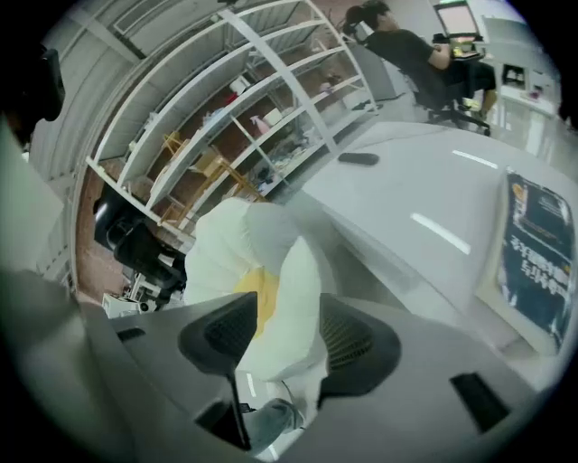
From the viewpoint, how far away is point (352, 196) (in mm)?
329

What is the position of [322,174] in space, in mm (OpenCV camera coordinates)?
(125, -202, 470)

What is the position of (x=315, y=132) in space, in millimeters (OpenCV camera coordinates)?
(299, -1073, 1314)

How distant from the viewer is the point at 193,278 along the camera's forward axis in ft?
2.252

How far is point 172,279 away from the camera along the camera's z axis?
1.009 meters

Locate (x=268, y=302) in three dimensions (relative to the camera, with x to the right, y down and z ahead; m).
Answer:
(-0.090, 0.332, 0.573)

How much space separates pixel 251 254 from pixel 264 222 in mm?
214

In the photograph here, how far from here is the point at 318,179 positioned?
46.8 centimetres

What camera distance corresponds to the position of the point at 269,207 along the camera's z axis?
502 millimetres

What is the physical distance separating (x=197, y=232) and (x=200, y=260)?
16.3 centimetres

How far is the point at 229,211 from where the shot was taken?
56.6 cm

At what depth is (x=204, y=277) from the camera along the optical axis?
2.281 ft

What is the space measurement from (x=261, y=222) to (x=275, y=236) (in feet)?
0.254

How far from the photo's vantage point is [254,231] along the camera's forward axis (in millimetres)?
525

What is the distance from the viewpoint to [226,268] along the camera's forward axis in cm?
72.2
